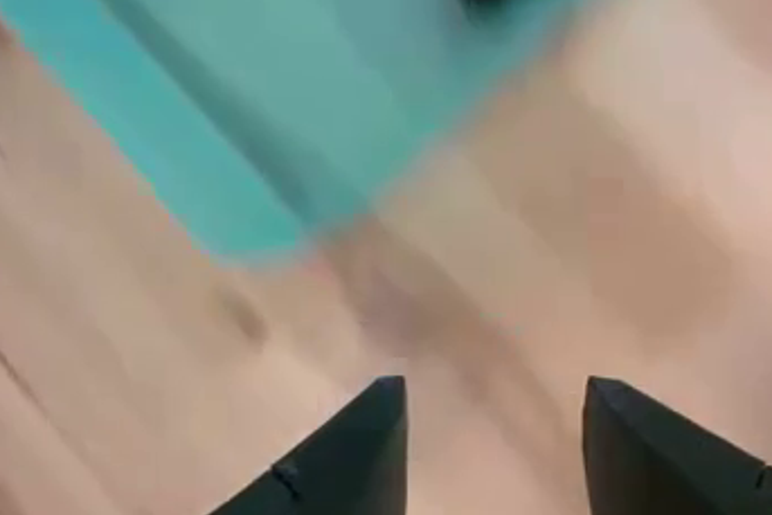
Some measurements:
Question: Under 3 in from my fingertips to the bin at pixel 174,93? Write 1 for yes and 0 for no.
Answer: 0

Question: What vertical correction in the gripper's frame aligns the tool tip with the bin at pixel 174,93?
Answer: up 1.2 in

